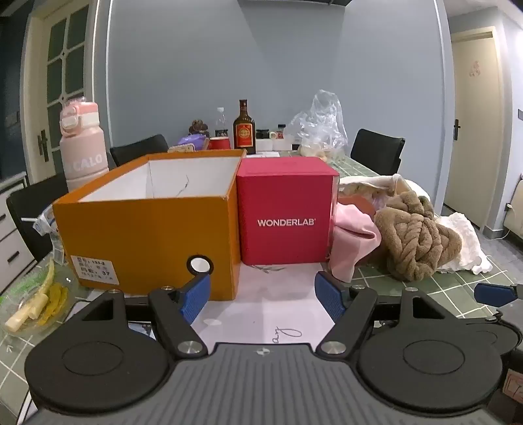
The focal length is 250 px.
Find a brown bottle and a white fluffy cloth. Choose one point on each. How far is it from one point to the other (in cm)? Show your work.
Brown bottle: pixel (244, 130), depth ~ 99.5 cm
White fluffy cloth: pixel (471, 259), depth ~ 23.5 cm
Gap across the image ~ 56.1 cm
Depth gap = 99.5 - 23.5 = 76.0 cm
Distance = sqrt(gap across the image**2 + depth gap**2) = sqrt(56.1**2 + 76.0**2) = 94.5 cm
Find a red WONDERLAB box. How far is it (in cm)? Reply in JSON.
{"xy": [287, 198], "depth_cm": 25.9}
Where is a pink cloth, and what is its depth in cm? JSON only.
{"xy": [356, 236], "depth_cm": 26.5}
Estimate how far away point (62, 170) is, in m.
1.316
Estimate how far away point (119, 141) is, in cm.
114.0
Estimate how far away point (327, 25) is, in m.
0.940
